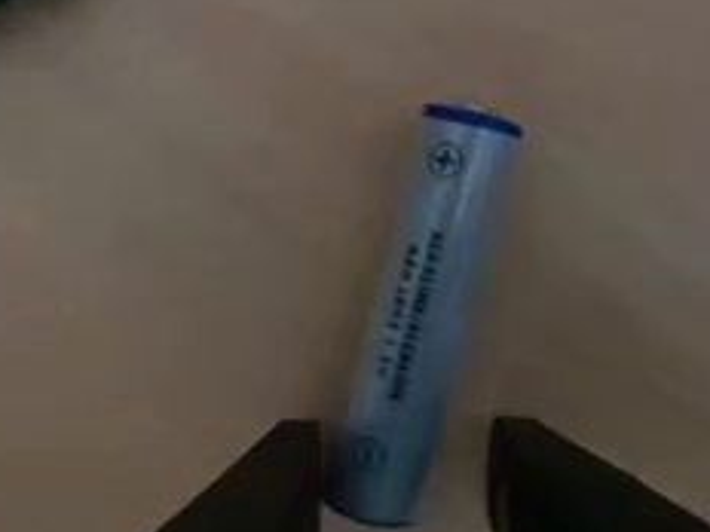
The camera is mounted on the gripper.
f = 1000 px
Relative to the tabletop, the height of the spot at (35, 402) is 0.0 cm.
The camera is 10.1 cm above the tabletop.
